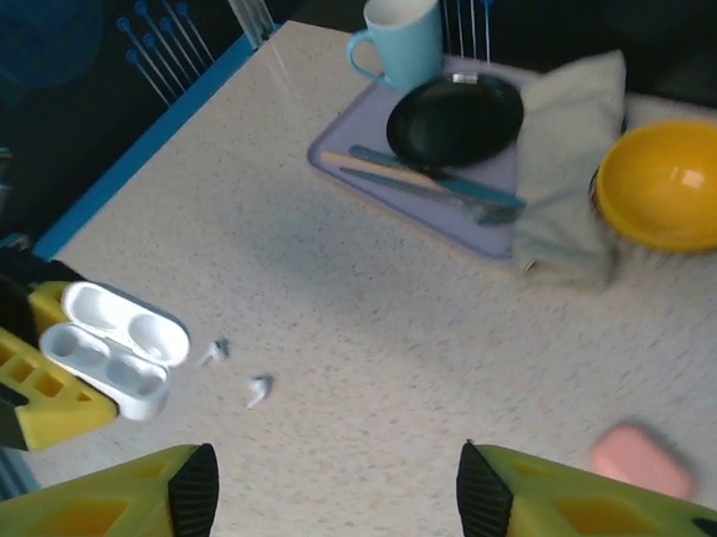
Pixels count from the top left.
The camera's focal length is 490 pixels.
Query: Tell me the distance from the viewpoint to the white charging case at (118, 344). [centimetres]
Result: About 22.0 centimetres from the camera.
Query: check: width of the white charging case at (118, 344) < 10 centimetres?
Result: Yep.
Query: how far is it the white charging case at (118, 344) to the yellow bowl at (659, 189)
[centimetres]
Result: I'd say 42.2 centimetres.
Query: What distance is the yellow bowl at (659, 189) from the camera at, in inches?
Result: It's 15.6 inches away.
